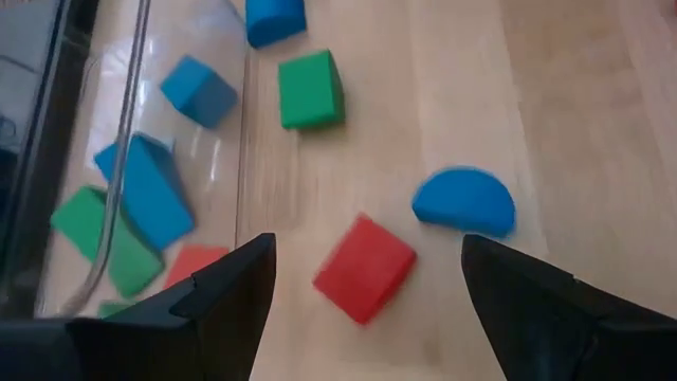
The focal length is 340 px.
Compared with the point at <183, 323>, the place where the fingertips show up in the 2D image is higher.
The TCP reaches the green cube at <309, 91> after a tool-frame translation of 1in left, 2in up and 3in forward.
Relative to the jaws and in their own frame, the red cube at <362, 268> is 0in left, 1in down and 1in forward.
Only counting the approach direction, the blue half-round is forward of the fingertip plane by 1in.
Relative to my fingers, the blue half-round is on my right.
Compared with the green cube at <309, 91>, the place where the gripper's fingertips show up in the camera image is lower.
